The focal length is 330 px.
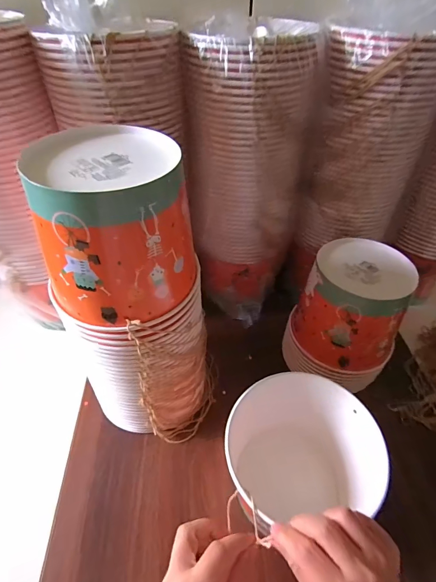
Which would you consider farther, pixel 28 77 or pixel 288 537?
pixel 28 77

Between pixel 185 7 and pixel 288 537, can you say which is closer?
pixel 288 537

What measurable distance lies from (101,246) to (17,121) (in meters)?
0.256

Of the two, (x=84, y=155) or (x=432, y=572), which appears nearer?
(x=84, y=155)

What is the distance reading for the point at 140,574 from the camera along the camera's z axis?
36.9 cm

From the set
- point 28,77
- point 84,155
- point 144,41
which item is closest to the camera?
point 84,155

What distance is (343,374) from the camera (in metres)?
0.494

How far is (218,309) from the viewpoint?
66.9cm

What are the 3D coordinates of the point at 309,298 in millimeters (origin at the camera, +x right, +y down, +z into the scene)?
(131, 10, 473)

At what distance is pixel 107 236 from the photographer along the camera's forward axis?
0.848ft

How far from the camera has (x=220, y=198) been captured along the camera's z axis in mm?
470

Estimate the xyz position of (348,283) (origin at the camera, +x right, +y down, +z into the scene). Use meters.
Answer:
(0.172, -0.009, 0.434)

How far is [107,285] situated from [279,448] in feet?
1.089

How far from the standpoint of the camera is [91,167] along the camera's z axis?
0.284 m

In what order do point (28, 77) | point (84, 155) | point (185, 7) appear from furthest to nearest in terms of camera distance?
point (185, 7), point (28, 77), point (84, 155)

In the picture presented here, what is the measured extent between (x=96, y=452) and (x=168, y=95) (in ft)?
1.572

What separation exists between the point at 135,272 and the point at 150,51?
24.8cm

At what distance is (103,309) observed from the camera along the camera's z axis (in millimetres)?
303

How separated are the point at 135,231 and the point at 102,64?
20.8 centimetres

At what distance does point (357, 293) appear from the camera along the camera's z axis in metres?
0.420

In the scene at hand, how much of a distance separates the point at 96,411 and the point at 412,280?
484mm

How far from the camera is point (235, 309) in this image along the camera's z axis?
0.656 metres

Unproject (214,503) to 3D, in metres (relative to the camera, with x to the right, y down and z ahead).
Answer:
(-0.004, 0.269, 0.418)
